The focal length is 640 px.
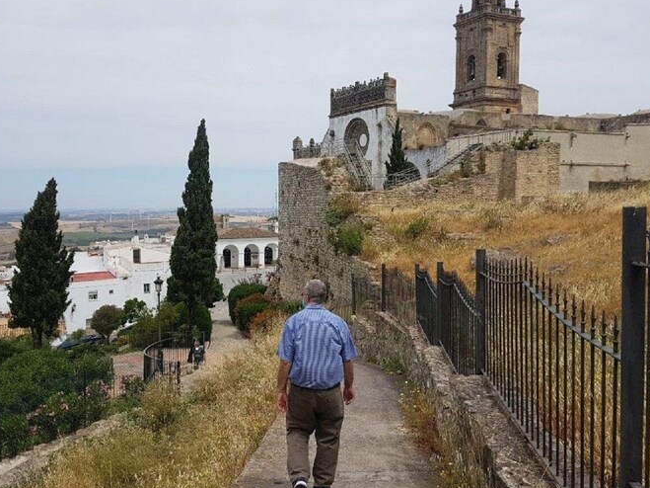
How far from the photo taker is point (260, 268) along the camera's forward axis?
74.6 meters

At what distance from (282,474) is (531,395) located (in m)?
2.15

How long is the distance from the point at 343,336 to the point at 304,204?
17.4 metres

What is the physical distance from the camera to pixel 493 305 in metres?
5.06

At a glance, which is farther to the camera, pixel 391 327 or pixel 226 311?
pixel 226 311

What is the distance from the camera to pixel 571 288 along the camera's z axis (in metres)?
8.72

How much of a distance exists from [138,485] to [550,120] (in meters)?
35.1

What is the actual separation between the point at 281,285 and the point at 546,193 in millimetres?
10461

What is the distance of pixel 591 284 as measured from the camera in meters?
8.94

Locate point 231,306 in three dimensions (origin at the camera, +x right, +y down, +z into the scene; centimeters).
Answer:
(-444, 297, 3014)

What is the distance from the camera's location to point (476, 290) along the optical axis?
551cm

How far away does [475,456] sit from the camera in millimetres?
4205

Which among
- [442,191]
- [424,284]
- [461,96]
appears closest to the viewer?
[424,284]

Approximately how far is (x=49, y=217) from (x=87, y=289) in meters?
22.2

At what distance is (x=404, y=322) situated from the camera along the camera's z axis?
1021 centimetres

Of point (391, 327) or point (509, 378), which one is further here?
point (391, 327)

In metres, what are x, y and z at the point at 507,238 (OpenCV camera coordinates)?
(4.29, -0.13, 15.14)

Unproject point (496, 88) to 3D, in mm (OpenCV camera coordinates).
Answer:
(12170, -11033, 45440)

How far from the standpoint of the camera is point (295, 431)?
4661 millimetres

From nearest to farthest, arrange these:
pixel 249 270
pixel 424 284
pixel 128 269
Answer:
pixel 424 284, pixel 128 269, pixel 249 270

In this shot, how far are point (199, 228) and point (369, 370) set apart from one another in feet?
63.8

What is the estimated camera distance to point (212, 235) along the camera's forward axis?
28.4 m

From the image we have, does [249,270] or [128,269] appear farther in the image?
[249,270]
